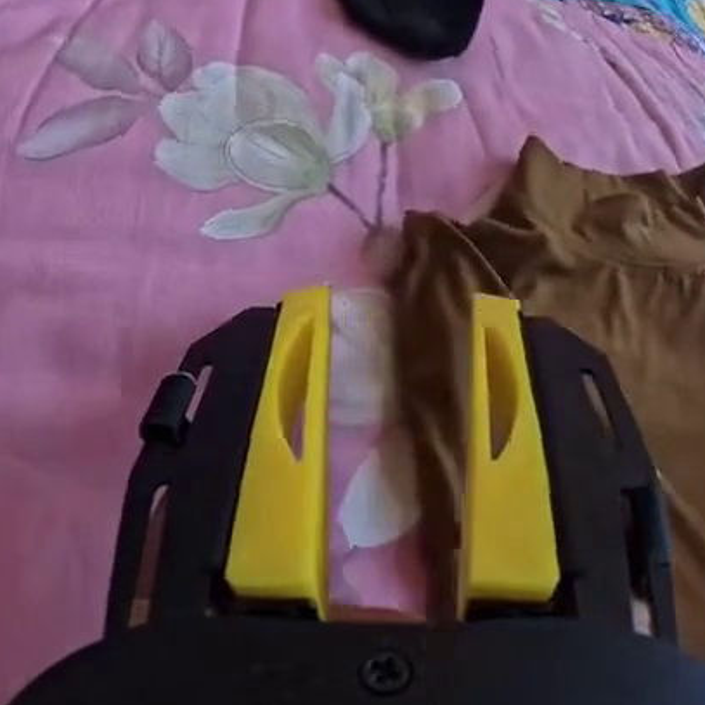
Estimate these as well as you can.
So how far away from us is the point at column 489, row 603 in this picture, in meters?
0.064 m from the camera.
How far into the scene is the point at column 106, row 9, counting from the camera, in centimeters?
Looks like 20.8 cm.
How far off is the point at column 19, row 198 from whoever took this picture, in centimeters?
Close to 16.6 cm.
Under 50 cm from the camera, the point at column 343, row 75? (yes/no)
Yes
